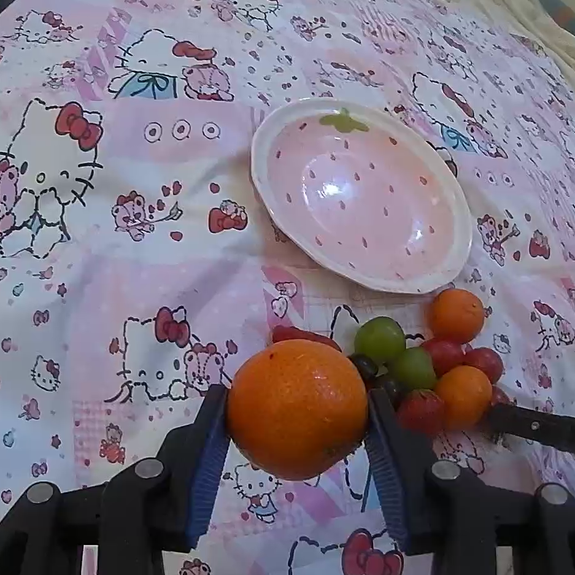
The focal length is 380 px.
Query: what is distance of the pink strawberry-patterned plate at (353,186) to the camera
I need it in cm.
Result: Close to 31.4cm.
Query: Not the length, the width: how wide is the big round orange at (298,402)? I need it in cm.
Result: Around 4.0cm, I'd say.
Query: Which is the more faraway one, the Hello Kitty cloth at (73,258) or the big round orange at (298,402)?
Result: I think the Hello Kitty cloth.
